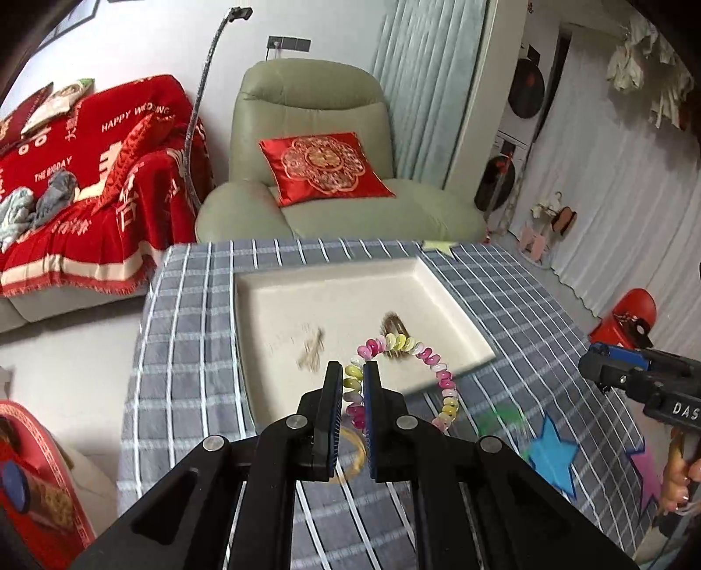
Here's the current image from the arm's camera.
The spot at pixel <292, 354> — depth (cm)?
Close to 29.0 cm.
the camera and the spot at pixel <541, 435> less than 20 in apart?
Yes
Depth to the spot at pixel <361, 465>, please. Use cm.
Maybe 21.5 cm.
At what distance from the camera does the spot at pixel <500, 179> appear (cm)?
Maybe 140.2 cm.
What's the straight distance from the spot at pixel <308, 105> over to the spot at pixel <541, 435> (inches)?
Approximately 52.7 in.
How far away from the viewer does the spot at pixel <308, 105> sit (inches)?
Its depth is about 38.1 in.
